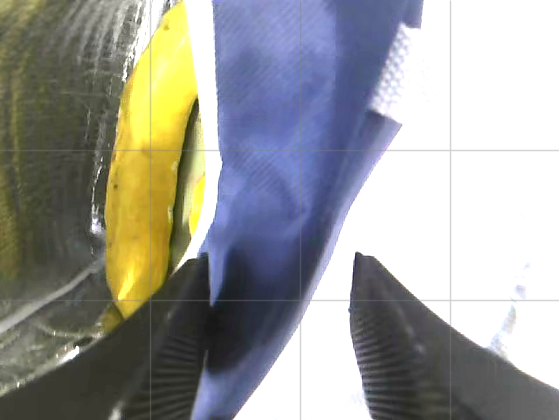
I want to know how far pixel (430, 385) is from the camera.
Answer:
6.4 centimetres
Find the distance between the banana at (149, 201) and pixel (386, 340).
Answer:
18.8 centimetres
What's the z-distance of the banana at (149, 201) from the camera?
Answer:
24.7 centimetres
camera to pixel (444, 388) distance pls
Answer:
6.3 centimetres
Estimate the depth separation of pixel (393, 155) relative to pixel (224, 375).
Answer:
14.8 centimetres
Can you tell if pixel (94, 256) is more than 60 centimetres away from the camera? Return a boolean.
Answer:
False
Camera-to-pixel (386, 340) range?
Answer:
8.8 centimetres
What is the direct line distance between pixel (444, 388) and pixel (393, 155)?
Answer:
21.0 centimetres
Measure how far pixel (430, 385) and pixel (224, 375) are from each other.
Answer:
6.5 centimetres
